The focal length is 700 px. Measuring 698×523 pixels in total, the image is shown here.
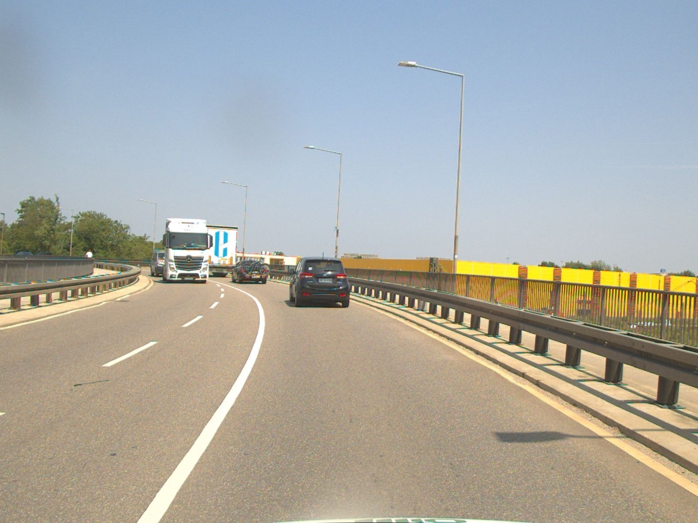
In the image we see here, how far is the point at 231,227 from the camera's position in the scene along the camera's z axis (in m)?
56.4

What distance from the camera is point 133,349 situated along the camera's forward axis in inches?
454

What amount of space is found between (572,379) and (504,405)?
1.61 m

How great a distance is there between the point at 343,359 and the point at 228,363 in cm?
174

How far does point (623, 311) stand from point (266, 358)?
25.1 feet

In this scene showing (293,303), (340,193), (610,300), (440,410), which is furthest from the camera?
(340,193)

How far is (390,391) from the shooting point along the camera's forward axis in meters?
8.18

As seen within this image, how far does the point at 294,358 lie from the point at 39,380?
3624 mm

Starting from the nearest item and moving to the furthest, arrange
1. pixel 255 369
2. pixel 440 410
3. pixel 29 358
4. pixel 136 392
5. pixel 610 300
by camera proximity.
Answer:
pixel 440 410
pixel 136 392
pixel 255 369
pixel 29 358
pixel 610 300

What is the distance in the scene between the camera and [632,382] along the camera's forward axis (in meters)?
8.46

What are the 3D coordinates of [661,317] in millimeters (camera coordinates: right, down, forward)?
(5727, 990, 12726)

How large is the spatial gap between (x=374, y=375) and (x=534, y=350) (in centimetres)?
333

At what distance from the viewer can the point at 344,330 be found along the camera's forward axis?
15084 millimetres

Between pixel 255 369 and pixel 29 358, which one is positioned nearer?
pixel 255 369

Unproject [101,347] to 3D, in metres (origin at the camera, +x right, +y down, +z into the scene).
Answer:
(-4.09, 1.36, 11.82)

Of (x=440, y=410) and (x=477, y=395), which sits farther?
(x=477, y=395)

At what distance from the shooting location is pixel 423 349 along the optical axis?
12.1 metres

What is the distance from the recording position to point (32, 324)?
15514 mm

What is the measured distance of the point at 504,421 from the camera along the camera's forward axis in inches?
268

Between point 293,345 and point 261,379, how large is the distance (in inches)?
139

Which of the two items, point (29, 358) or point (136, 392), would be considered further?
point (29, 358)

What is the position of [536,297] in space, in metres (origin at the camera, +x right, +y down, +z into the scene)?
(5.05, 0.93, 18.79)

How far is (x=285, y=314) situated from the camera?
19166mm
